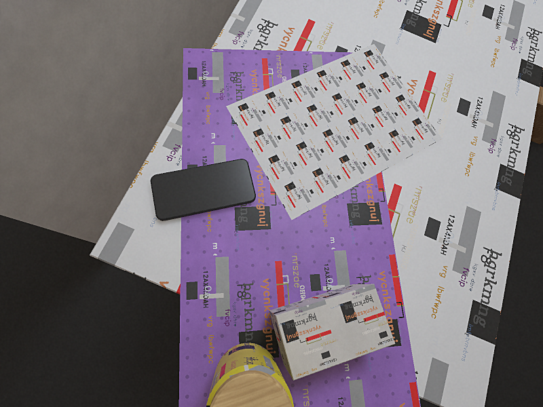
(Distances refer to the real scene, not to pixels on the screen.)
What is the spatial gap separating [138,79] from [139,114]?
0.340 feet

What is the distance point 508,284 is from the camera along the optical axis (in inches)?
49.65

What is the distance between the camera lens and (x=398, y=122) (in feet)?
1.688

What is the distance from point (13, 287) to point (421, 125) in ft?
4.411

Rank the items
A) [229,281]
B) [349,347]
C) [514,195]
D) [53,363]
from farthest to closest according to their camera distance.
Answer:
[53,363], [514,195], [229,281], [349,347]

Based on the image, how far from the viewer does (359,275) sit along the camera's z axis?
440 millimetres

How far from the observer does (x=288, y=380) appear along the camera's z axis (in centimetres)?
39.5

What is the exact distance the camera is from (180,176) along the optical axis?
1.450ft

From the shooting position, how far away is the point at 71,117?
2.046 feet

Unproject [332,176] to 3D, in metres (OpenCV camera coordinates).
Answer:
(0.095, -0.043, 0.476)

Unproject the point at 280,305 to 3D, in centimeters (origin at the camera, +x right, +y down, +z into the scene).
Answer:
(1.3, 14.0, 41.8)

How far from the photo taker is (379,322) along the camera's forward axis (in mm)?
354

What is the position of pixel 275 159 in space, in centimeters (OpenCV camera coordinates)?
(0.6, -6.9, 47.4)

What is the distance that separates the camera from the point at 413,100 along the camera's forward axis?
52.9cm

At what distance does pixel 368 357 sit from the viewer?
0.413 m

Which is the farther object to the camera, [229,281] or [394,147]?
[394,147]

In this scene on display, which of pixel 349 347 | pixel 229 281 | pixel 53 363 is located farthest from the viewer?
pixel 53 363

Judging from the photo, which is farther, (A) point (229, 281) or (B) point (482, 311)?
(B) point (482, 311)

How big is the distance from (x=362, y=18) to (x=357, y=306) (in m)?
0.512

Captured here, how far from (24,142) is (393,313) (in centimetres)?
67.2

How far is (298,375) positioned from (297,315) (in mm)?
61

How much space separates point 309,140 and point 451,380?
1.294ft

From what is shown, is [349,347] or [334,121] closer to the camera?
[349,347]
